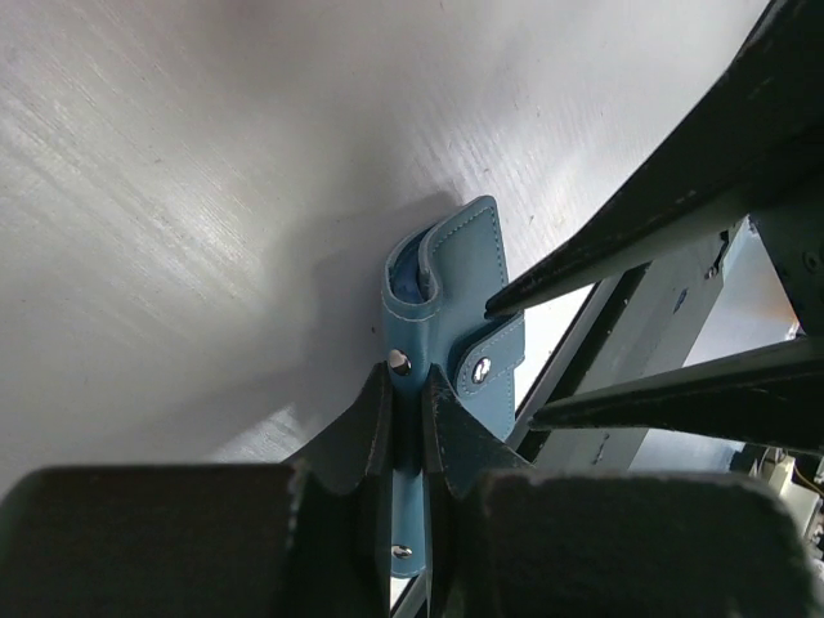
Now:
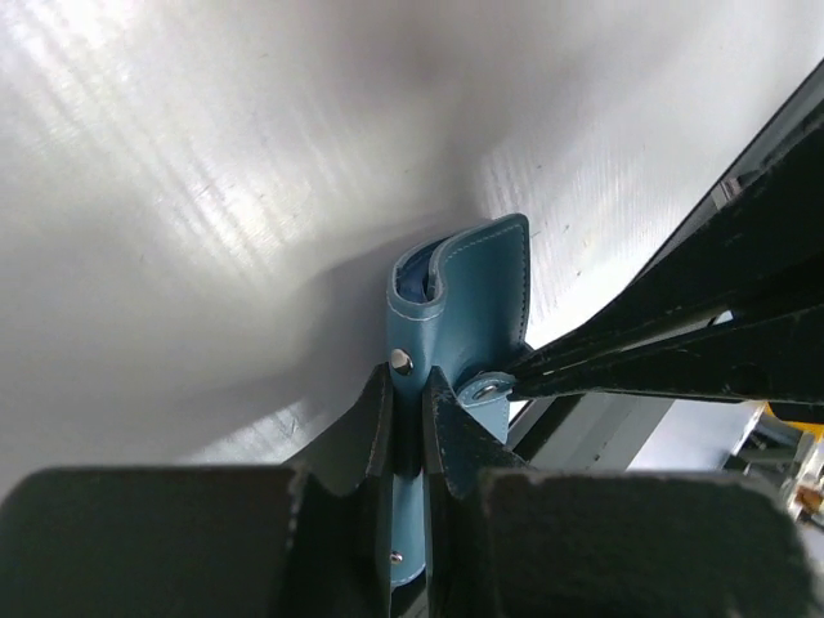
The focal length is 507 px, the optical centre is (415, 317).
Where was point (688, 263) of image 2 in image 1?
moved
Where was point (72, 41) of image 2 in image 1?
out of view
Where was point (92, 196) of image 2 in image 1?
out of view
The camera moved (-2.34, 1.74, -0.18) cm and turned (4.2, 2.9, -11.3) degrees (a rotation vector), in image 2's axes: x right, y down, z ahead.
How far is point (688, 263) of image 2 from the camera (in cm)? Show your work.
In image 1: it moved, so can't triangulate
Depth ≈ 12.5 cm
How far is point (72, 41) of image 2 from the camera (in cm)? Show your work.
In image 1: out of view, so can't triangulate
Depth ≈ 7.8 cm
